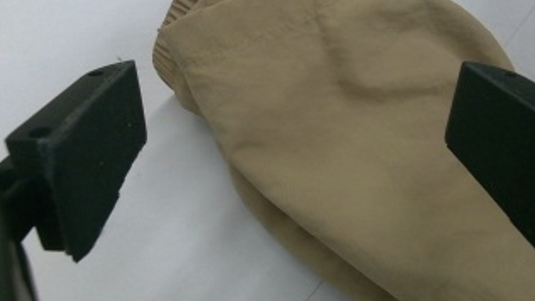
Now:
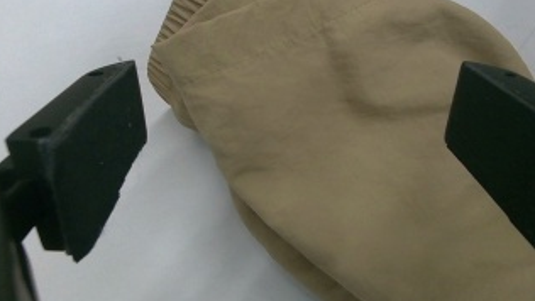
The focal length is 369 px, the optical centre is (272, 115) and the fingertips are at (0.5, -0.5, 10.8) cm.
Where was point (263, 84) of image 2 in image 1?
[261, 65]
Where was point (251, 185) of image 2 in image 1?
[250, 158]
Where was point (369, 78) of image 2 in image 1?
[360, 62]
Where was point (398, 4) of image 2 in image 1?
out of view
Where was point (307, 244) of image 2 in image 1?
[307, 218]
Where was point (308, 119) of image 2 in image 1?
[303, 99]
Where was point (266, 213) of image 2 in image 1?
[266, 188]
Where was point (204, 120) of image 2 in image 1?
[205, 98]
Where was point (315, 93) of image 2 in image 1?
[309, 75]
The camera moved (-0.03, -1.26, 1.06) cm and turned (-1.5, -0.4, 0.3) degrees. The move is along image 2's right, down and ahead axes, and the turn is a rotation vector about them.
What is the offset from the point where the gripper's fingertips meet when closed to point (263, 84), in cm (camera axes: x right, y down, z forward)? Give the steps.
Match in image 1: (261, 65)
Lens distortion: small
With the camera's turn undone = (261, 65) rotated by (1.5, 0.4, -0.3) degrees = (263, 55)
Parallax in y = 55 − 84 = -29 px
Pixels from centre = 55 − 115 = -60 px
Depth = (focal length × move down − pixels from centre × move ahead) / parallax = (369 × (-1.26) − (-60) × 1.06) / (-29) = (-464.94 − (-63.6)) / (-29) = -401.34 / (-29) = 13.8 cm
Right of the camera = (x − centre x) × depth / focal length = (263 − 272) × 13.8 / 369 = -0.3 cm
Down from the camera = (y − centre y) × depth / focal length = (84 − 115) × 13.8 / 369 = -1.2 cm
Offset = (right, down, depth) − fingertips = (-0.3, -1.2, 13.8) − (0.5, -0.5, 10.8) = (-0.8, -0.7, 3.0) cm
If I closed now, would that point be between the fingertips? no
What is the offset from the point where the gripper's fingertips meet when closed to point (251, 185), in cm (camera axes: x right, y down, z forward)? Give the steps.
Match in image 1: (250, 158)
Lens distortion: small
With the camera's turn undone = (250, 158) rotated by (1.5, 0.4, -0.3) degrees = (253, 148)
Parallax in y = 148 − 185 = -37 px
Pixels from centre = 148 − 115 = 33 px
Depth = (focal length × move down − pixels from centre × move ahead) / parallax = (369 × (-1.26) − 33 × 1.06) / (-37) = (-464.94 − 34.98) / (-37) = -499.92 / (-37) = 13.5 cm
Right of the camera = (x − centre x) × depth / focal length = (251 − 272) × 13.5 / 369 = -0.8 cm
Down from the camera = (y − centre y) × depth / focal length = (185 − 115) × 13.5 / 369 = 2.6 cm
Offset = (right, down, depth) − fingertips = (-0.8, 2.6, 13.5) − (0.5, -0.5, 10.8) = (-1.3, 3.1, 2.7) cm
If I closed now, would that point be between the fingertips? no
